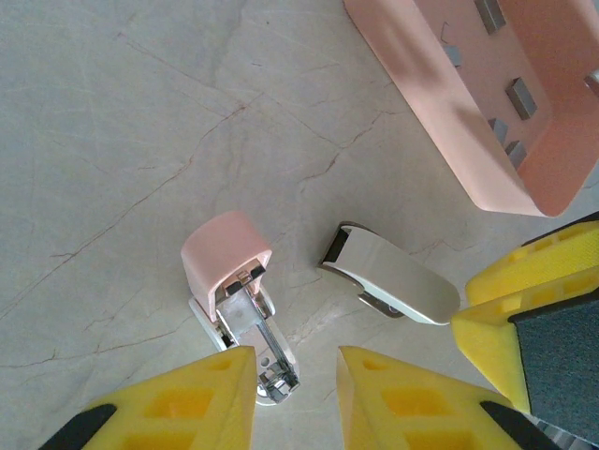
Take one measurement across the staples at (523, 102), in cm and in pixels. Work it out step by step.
Actual size ≈ 2.7 cm
Edges: (513, 83), (531, 116)
Size in pixels = √((531 − 513)² + (116 − 83)²) = 38 px
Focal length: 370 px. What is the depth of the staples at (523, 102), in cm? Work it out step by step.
Distance = focal length × actual size / size in pixels = 370 × 2.7 / 38 = 26.3 cm
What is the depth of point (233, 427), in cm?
6.4
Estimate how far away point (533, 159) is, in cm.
25.4
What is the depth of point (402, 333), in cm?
21.2
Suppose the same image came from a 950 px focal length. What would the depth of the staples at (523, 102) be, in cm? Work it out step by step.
Distance = focal length × actual size / size in pixels = 950 × 2.7 / 38 = 67.5 cm
